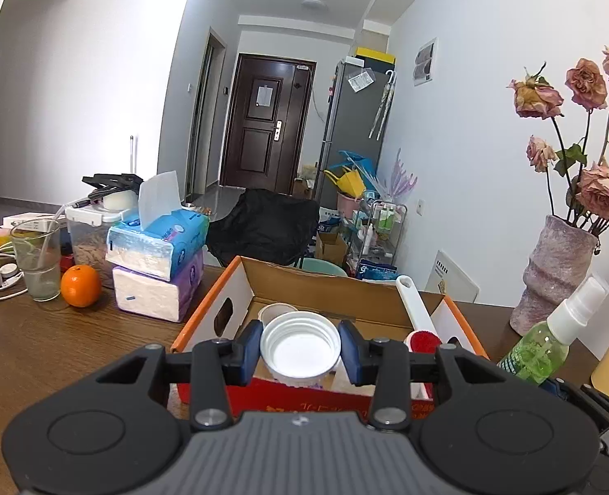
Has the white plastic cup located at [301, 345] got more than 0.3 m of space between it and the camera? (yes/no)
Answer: No
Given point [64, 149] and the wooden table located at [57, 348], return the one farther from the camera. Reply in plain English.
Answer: It would be point [64, 149].
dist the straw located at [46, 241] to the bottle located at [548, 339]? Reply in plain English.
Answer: About 0.537 m apart.
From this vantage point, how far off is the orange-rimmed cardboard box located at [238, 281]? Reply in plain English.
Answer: 0.410 m or so.
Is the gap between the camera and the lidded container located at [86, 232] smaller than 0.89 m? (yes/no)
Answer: Yes
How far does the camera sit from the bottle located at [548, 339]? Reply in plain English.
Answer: Depth: 0.121 m.
